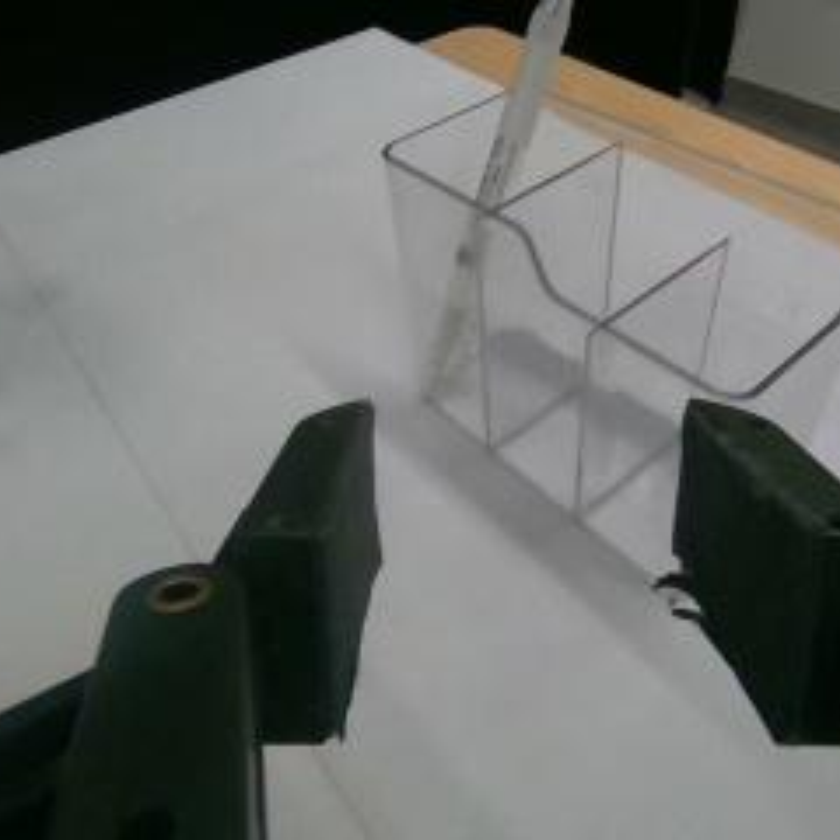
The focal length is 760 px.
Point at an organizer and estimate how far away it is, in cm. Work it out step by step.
Pixel: (614, 222)
Opposite edges: (399, 244), (815, 419)
Size in the image = √((815 - 399)² + (419 - 244)²) = 451 px
Real size ≈ 13.1 cm
Distance = focal length · real size / size in the image = 760 · 13.1 / 451 = 22.1 cm
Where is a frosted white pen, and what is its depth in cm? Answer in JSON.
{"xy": [519, 103], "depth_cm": 23.6}
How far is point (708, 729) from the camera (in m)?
0.201
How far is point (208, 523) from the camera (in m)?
0.258
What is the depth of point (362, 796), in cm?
19.4
